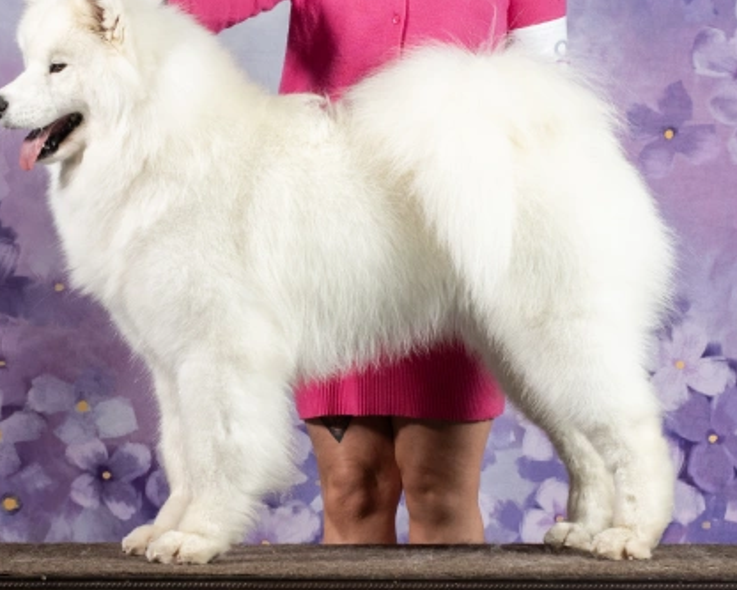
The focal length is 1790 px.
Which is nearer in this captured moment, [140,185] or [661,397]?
[140,185]

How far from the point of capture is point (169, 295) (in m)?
3.06

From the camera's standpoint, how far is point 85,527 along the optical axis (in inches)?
187

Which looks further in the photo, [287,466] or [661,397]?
[661,397]

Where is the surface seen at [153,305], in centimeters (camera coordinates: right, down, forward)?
(-37, 2, 307)

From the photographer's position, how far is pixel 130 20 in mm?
3040

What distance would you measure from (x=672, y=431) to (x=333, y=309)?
1927 mm

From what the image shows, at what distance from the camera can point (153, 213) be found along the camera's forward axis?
10.1 feet

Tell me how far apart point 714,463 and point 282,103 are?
2104 mm

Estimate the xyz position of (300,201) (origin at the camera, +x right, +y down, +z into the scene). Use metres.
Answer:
(-0.12, -0.16, 3.12)

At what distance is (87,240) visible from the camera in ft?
10.2

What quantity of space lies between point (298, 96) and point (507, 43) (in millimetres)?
414

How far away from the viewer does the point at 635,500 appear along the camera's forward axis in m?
3.21

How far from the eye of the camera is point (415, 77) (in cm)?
309

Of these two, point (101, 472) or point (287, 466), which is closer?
point (287, 466)

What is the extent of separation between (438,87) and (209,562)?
35.3 inches

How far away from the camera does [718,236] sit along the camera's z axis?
4836 millimetres

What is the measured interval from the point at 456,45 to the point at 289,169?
0.37 metres

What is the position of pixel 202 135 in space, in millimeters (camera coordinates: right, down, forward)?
(-288, -277, 3091)

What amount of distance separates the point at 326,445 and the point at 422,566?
0.70m

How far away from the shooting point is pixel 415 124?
120 inches
